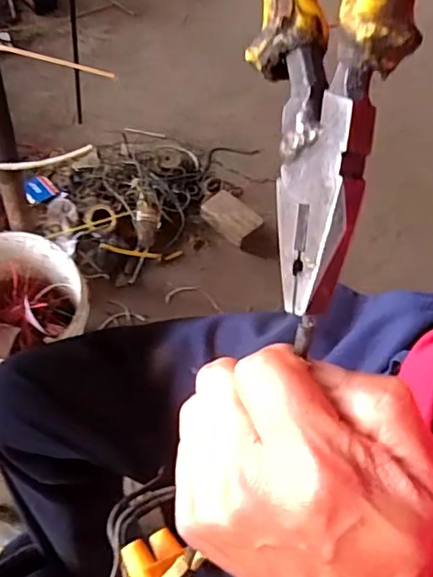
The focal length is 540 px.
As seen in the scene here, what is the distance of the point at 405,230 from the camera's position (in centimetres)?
133.4

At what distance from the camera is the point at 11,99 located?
130.4 cm

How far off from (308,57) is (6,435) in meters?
0.467

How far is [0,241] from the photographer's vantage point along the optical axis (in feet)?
2.948

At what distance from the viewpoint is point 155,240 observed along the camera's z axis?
120.0cm

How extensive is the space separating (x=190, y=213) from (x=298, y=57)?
1.065m

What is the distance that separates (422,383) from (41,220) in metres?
0.964

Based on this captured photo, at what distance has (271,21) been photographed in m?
0.193

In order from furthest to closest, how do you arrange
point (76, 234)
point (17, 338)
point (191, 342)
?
point (76, 234)
point (17, 338)
point (191, 342)

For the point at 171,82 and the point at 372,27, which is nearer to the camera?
the point at 372,27

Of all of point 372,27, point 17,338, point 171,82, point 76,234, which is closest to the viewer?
point 372,27

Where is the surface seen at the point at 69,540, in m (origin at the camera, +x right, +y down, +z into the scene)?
(-0.169, 0.285, 0.595)

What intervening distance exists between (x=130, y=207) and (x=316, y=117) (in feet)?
3.386

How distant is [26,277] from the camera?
97.7 cm

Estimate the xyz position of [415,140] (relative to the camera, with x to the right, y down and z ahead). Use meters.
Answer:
(0.495, -0.378, 1.481)

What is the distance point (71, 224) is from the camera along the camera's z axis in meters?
1.144

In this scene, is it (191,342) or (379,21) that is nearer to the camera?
(379,21)

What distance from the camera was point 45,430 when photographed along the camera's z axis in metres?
0.508

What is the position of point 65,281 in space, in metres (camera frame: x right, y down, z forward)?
(-0.274, -0.012, 0.943)

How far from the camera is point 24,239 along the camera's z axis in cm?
90.6

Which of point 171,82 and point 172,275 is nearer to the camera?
point 172,275

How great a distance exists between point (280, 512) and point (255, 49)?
15.9 centimetres

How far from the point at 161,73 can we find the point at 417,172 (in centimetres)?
75.4
